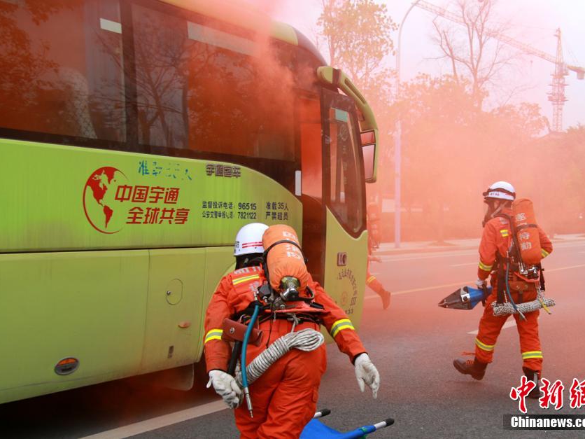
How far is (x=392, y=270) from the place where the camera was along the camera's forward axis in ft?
48.8

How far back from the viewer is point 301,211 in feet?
17.8

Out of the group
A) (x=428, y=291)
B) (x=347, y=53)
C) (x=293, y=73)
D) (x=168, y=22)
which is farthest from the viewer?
(x=347, y=53)

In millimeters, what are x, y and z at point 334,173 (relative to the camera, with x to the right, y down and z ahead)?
(406, -443, 5650)

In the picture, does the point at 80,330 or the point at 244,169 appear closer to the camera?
the point at 80,330

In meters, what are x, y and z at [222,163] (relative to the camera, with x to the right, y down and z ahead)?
(-0.57, -0.46, 4.74)

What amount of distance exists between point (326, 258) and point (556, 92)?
18.4 meters

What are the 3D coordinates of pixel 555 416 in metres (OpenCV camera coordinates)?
(2.08, 1.56, 4.55)

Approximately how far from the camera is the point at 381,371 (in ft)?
18.8

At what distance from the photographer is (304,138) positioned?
229 inches

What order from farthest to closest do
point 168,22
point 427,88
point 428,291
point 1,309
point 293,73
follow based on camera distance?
point 427,88 → point 428,291 → point 293,73 → point 168,22 → point 1,309

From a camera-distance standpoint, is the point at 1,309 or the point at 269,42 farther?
the point at 269,42

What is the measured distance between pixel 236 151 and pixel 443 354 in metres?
3.36

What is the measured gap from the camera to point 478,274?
533cm

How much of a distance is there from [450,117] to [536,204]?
1062cm

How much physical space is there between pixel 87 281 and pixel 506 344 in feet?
16.7

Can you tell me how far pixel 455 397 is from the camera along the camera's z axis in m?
4.99

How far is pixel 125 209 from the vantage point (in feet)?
13.5

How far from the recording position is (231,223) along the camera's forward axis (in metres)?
4.79

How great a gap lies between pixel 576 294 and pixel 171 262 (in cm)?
943

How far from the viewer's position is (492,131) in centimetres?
2380

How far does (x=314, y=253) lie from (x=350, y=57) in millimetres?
12130

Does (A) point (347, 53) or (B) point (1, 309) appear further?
(A) point (347, 53)
